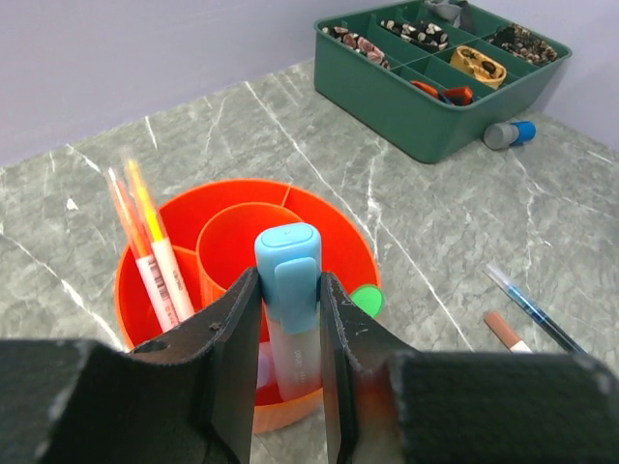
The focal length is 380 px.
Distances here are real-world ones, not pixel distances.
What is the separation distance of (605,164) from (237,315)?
0.59 m

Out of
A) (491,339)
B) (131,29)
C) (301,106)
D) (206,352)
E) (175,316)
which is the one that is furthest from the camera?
(301,106)

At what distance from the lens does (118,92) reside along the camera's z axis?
1.370 ft

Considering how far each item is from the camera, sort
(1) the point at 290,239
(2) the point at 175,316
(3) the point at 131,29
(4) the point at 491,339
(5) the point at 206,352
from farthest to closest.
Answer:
(3) the point at 131,29 → (4) the point at 491,339 → (2) the point at 175,316 → (1) the point at 290,239 → (5) the point at 206,352

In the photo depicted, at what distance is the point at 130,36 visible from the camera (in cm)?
39.2

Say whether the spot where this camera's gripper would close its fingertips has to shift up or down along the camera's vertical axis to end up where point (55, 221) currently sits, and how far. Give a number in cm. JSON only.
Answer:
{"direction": "up", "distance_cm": 2.9}

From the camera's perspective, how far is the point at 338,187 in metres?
0.41

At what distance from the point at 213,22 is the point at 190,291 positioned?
0.37 m

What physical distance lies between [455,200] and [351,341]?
376 mm

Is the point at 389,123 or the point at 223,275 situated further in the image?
the point at 389,123

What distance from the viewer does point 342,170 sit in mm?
428

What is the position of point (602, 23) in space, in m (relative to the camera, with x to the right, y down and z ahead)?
(0.391, -0.281, 0.500)

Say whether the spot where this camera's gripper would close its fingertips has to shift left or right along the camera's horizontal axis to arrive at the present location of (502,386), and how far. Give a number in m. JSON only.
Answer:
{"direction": "right", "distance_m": 0.023}

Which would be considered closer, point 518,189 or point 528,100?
point 518,189

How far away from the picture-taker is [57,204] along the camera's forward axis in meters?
0.35

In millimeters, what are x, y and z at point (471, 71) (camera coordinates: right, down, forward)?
(206, -206, 473)

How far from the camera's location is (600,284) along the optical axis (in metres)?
0.36

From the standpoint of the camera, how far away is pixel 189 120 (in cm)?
45.8

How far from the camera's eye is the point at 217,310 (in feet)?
0.33

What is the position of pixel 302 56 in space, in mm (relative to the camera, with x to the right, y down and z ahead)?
(-9, -273, 579)

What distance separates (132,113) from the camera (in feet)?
1.45

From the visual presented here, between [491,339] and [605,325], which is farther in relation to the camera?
[605,325]

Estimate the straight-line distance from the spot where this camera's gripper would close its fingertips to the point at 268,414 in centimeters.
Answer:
8.1

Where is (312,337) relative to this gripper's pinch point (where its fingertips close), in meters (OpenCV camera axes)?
(0.008, 0.026, 0.011)

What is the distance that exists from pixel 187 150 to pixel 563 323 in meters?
0.41

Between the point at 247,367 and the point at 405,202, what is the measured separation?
1.096 feet

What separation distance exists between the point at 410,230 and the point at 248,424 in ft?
1.00
